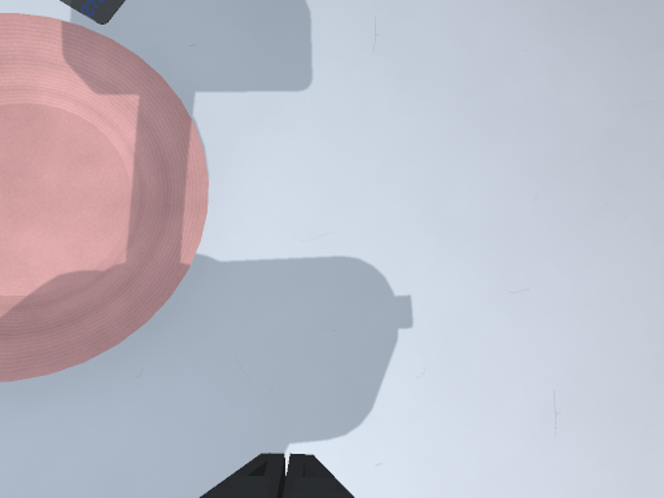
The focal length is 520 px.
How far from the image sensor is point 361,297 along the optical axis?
0.771 feet

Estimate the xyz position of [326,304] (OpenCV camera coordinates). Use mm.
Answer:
(-3, 25, 231)

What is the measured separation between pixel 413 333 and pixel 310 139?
10.2cm

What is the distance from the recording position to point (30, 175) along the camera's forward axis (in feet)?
0.687

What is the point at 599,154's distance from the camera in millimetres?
280

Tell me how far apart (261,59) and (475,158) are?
4.58 inches

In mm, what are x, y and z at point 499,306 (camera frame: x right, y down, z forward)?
(81, 28, 250)

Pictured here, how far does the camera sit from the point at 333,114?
0.249 metres

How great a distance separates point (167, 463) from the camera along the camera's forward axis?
0.671ft

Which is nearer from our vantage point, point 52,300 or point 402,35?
point 52,300

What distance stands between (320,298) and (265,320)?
26mm

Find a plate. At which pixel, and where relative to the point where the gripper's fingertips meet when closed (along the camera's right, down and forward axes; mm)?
[88,193], offset (-91, -67, 108)

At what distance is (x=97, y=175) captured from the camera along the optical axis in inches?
8.48

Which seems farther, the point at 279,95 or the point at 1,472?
the point at 279,95

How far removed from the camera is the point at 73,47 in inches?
8.33

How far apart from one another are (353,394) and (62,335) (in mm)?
119

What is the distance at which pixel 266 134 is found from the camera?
0.240 meters

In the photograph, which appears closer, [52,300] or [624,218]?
[52,300]
